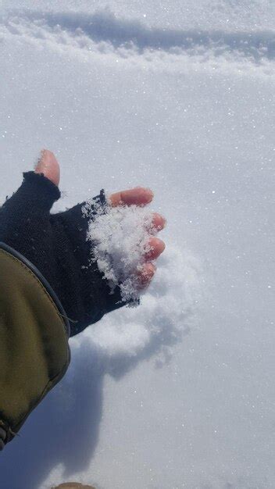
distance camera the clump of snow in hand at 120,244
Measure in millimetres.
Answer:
679 millimetres
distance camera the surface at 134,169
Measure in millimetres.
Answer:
803 millimetres
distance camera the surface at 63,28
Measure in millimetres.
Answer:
864 millimetres
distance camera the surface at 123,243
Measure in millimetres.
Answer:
678 millimetres
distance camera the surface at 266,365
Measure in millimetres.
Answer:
734 millimetres
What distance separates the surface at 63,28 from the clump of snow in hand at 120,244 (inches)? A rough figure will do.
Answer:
13 inches
